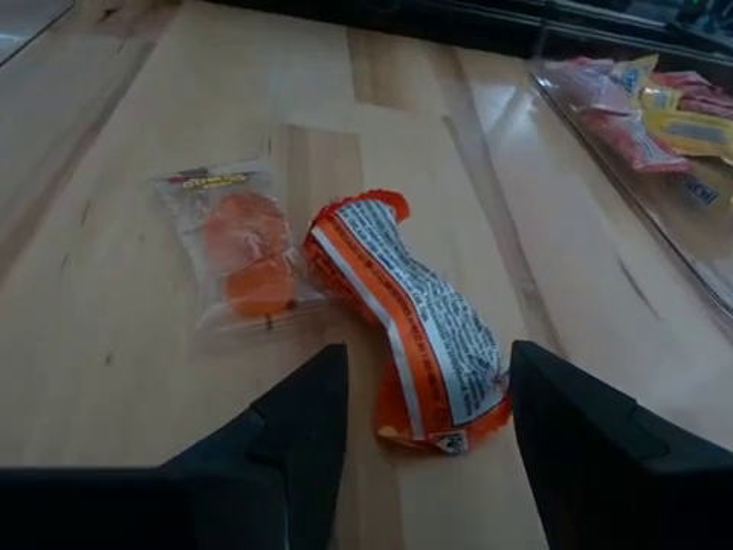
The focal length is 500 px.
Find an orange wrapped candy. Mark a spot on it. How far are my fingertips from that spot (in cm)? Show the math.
Where the fingertips would meet: pixel (417, 361), depth: about 10.9 cm
Orange wrapped candy: pixel (403, 330), depth: about 10.7 cm
Forward = object depth - fingertip depth = 10.7 - 10.9 = -0.2 cm
Right of the fingertips: about -0.3 cm
Down from the fingertips: about -0.7 cm
Total distance = sqrt(forward^2 + right^2 + down^2) = sqrt((-0.2)^2 + (-0.3)^2 + (-0.7)^2) = 0.8 cm
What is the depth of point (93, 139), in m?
0.167
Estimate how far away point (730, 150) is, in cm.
23.1
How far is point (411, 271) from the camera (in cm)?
11.9
